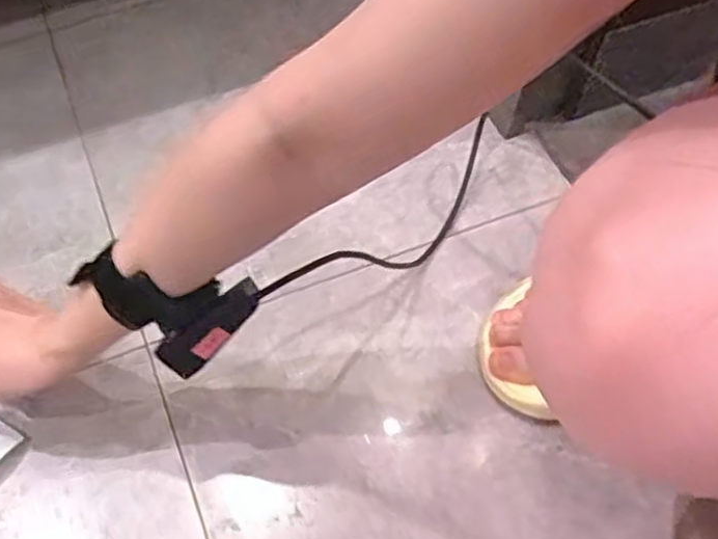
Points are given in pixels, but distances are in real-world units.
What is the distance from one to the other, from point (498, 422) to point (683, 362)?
37.7 cm

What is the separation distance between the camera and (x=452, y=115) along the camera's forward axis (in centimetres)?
29.8

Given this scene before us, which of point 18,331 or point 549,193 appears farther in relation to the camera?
point 549,193

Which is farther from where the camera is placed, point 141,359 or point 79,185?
point 79,185

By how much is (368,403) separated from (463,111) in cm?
31.0

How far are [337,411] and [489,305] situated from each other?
0.15 metres

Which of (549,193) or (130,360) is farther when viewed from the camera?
(549,193)

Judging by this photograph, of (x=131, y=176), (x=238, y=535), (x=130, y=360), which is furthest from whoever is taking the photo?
(x=131, y=176)

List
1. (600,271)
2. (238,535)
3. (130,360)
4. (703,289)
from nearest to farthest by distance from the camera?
(703,289)
(600,271)
(238,535)
(130,360)

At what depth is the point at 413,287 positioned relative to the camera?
614mm

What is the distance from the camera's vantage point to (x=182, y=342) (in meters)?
0.45

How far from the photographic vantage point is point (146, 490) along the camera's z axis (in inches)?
20.44

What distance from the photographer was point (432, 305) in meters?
0.60

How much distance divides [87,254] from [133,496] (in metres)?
0.22

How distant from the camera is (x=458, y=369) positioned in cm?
57.7

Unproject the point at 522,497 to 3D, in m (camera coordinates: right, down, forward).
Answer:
(0.110, 0.155, 0.527)

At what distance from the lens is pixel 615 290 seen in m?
0.20

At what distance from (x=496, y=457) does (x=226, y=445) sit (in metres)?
0.19

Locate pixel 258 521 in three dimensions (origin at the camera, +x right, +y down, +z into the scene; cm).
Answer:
(-7.0, 17.4, 51.4)

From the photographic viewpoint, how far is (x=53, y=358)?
0.44 meters

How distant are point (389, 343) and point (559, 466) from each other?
147 mm

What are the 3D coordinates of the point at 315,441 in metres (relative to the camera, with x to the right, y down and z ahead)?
(-0.032, 0.125, 0.543)

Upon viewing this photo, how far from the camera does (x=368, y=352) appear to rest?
580mm
